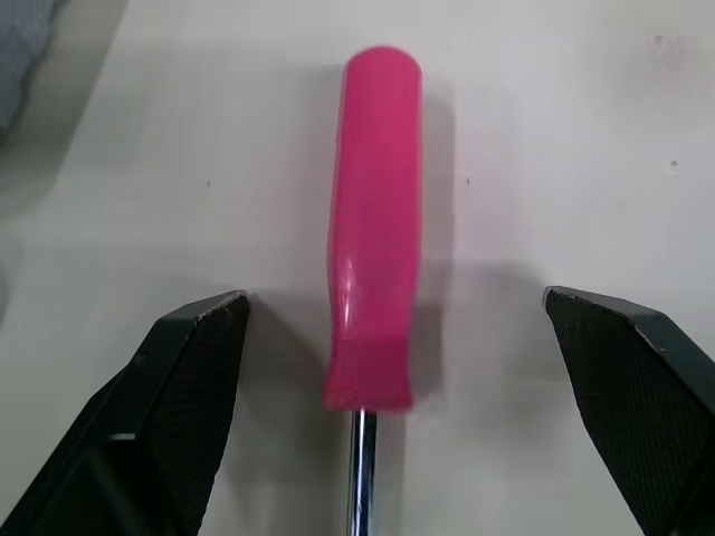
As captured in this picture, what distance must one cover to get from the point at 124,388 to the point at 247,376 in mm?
39

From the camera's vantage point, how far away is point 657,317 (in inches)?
2.82

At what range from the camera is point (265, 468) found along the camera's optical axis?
0.093m

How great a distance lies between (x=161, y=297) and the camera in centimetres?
10.3

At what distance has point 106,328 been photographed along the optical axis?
101 mm

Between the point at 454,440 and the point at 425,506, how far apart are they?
0.049 ft

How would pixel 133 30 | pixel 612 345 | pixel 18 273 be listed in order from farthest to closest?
1. pixel 133 30
2. pixel 18 273
3. pixel 612 345

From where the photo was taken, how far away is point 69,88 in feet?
0.400

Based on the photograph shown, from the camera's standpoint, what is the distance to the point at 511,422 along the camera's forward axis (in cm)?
9.6

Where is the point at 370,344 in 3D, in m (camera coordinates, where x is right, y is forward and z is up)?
(0.002, 0.085, -0.015)

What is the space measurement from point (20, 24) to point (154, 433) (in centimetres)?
12.3

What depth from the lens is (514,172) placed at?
0.114 metres

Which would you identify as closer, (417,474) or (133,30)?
(417,474)

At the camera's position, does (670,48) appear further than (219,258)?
Yes

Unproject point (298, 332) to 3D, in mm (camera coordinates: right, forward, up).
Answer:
(-14, 101, -15)

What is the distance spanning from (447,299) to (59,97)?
120 millimetres

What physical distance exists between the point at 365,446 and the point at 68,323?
0.244 feet

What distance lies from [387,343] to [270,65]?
86mm

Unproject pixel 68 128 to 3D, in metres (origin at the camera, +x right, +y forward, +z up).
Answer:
(-0.079, 0.118, 0.038)

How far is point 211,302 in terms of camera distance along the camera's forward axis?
85mm

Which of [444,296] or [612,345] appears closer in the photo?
[612,345]

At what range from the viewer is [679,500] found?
6.0cm

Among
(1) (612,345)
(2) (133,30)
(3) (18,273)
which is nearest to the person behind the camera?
(1) (612,345)
